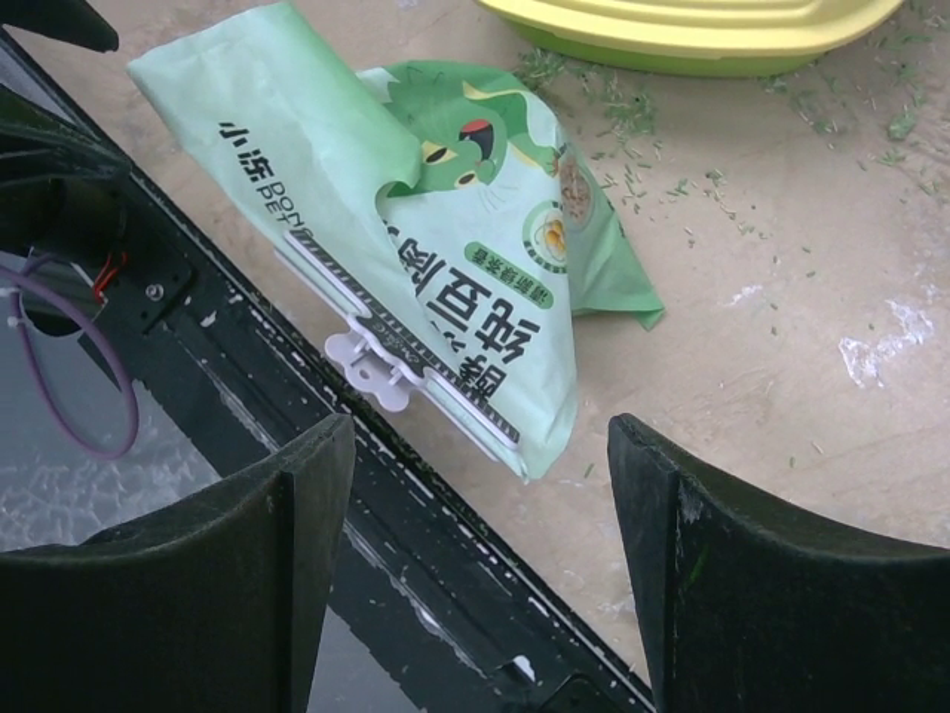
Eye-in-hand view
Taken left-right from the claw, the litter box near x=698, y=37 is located 12.1 centimeters right.
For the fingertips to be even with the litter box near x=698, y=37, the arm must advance 26.3 centimeters.
